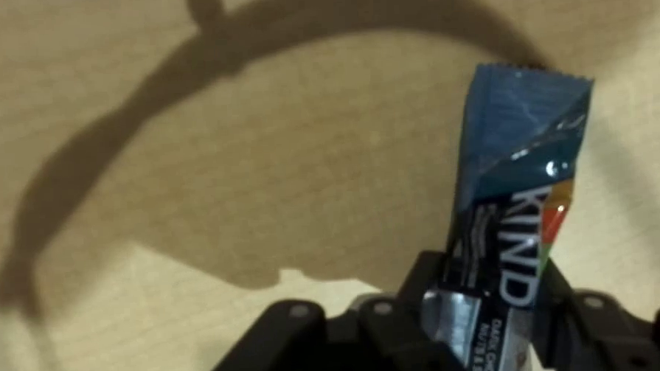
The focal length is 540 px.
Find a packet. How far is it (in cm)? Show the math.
Pixel: (526, 104)
Edge pixels: (453, 219), (553, 240)
Size in the image = √((553 − 453)² + (240 − 219)²) = 102 px
Actual size ≈ 2.5 cm
Distance from the camera = focal length × actual size / size in the image = 540 × 2.5 / 102 = 13.2 cm
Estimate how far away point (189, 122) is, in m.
0.14
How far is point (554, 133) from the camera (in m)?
0.12
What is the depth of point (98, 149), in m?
0.14
